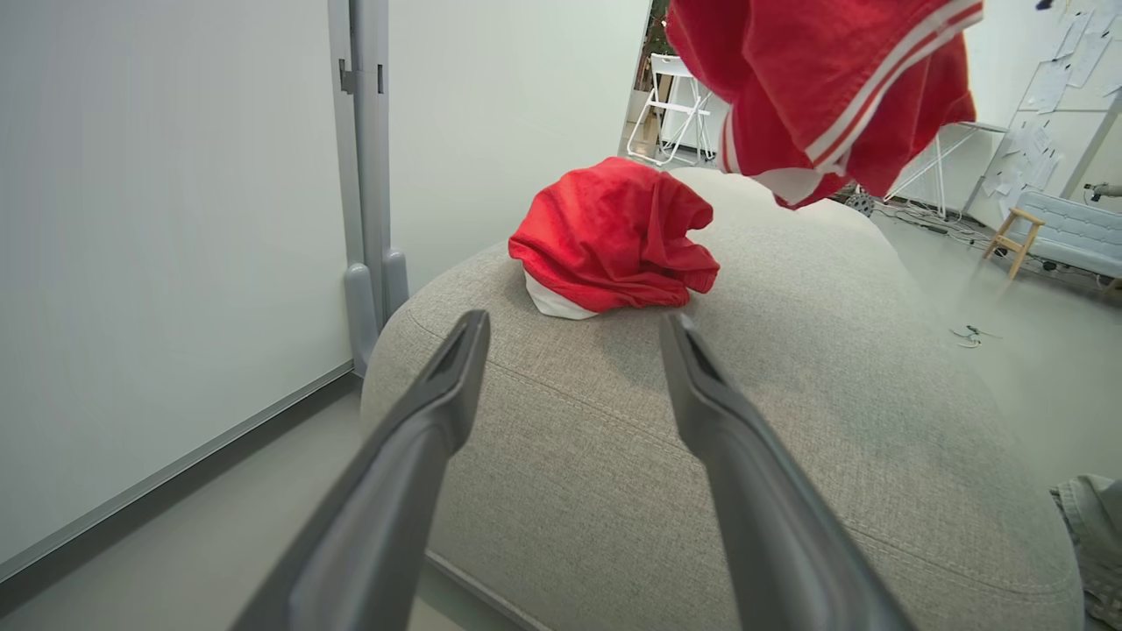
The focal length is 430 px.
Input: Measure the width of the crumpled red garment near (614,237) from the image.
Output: 16.3 centimeters
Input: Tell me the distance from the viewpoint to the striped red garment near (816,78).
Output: 20.6 centimeters
